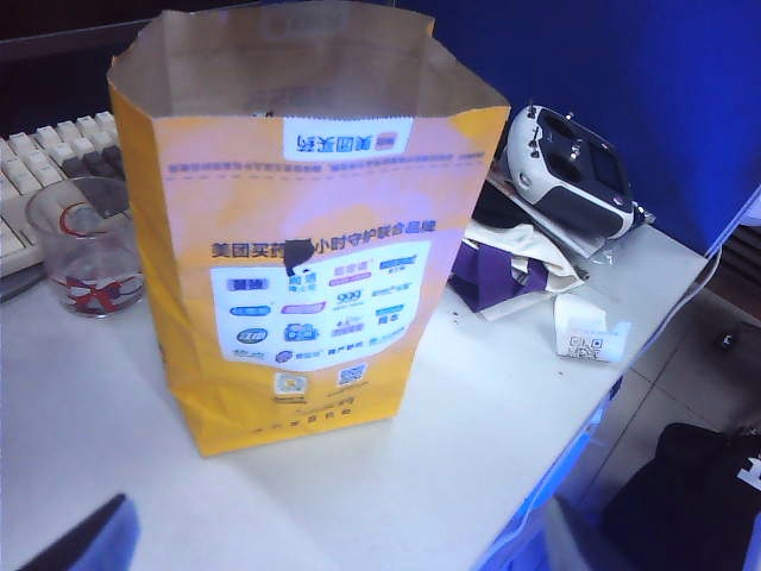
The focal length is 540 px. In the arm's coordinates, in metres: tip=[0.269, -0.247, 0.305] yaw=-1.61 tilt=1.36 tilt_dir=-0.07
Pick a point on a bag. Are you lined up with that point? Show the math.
Bag: at (307, 143)
Spot straight below the gripper: below the picture
Gap right in the picture ≈ -0.024 m
Gap up in the picture ≈ 0.150 m
Picture right, in the arm's axes = (cos(yaw), sin(yaw)) = (cos(-1.61), sin(-1.61)) = (-0.039, -0.999)
Picture up, in the arm's axes = (-sin(yaw), cos(yaw)) = (0.999, -0.039)
Move = gap right · picture right + gap up · picture up = -0.024 · (-0.039, -0.999) + 0.150 · (0.999, -0.039) = (0.151, 0.018) m
Goal = tip + move = (0.269, -0.247) + (0.151, 0.018) = (0.420, -0.229) m
Length of the move = √(0.151² + 0.018²) = 0.152 m
Lined up (within 0.02 m)? 0.152 ≥ 0.02, so no
